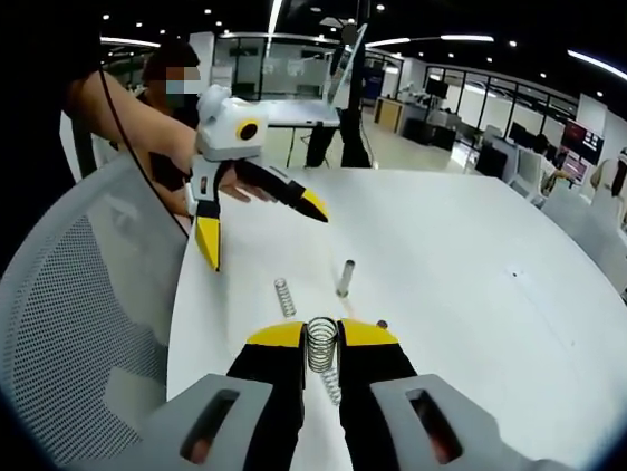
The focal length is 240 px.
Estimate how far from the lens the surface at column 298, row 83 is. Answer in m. 4.677m.
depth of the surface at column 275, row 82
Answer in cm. 463.3cm.
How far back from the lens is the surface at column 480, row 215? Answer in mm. 544mm.
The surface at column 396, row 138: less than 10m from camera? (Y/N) Y.
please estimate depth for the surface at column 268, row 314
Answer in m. 0.272m.
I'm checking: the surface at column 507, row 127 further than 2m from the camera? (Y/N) Y.
